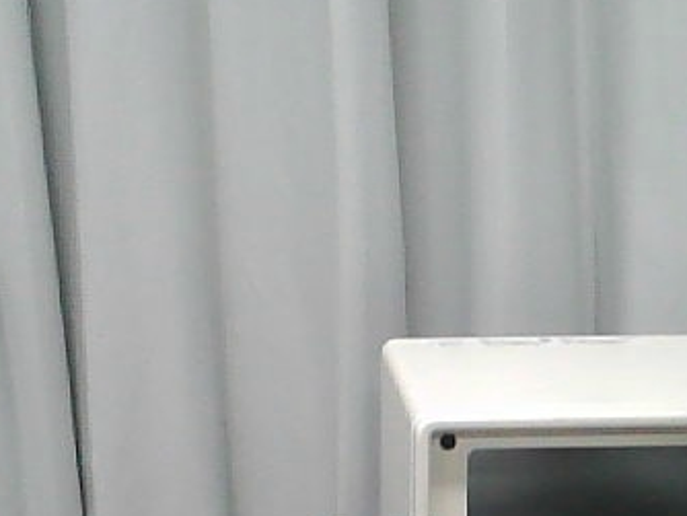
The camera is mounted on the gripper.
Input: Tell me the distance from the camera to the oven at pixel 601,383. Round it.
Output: 52 centimeters.
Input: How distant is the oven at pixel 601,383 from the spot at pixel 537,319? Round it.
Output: 26 centimeters.
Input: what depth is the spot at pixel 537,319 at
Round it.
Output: 78 centimeters.
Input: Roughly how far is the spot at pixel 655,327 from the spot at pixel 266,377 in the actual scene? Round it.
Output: 30 centimeters.
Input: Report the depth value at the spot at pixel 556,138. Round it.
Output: 78 centimeters.
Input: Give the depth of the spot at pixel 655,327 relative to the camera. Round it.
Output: 78 centimeters.
